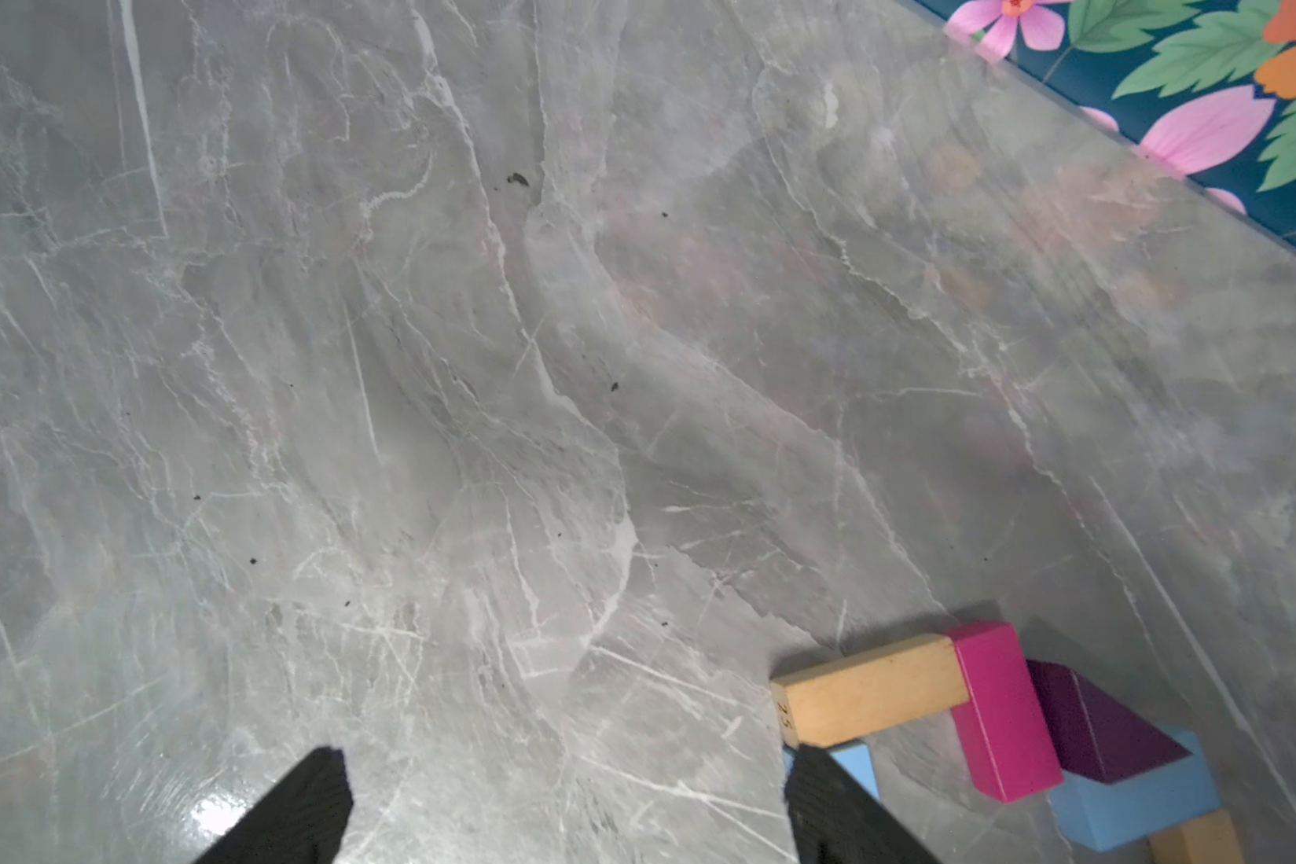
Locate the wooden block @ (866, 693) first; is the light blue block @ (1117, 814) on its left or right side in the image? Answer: right
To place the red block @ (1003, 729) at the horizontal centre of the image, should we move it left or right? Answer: left
